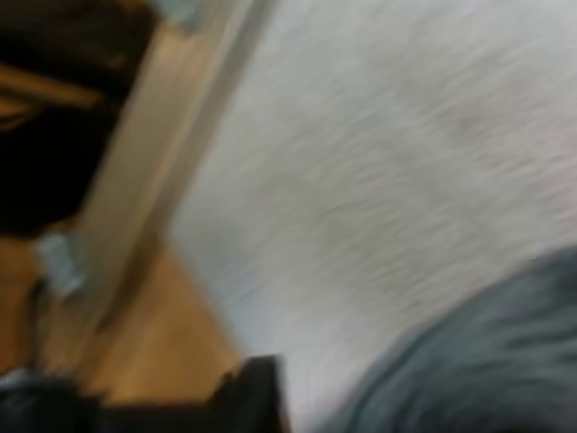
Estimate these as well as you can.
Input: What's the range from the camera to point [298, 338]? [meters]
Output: Estimated at 0.384 meters.
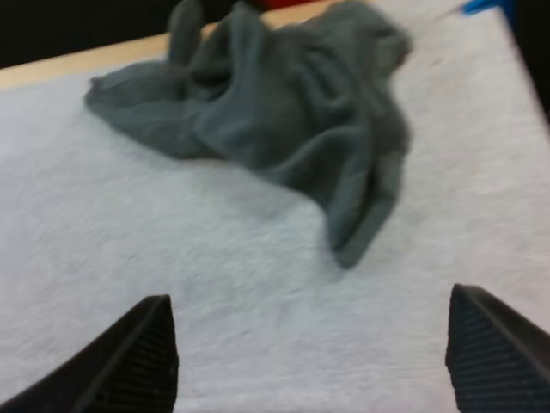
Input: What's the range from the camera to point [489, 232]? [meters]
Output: Estimated at 0.417 meters.
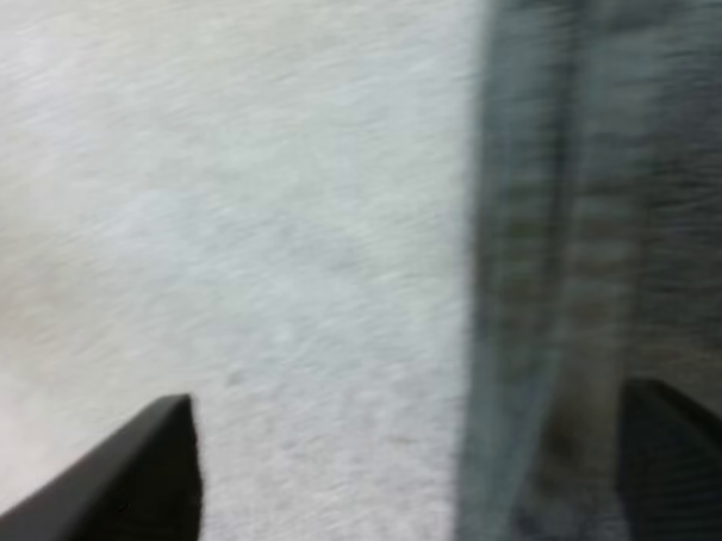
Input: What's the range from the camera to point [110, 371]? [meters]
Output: Estimated at 0.340 meters.
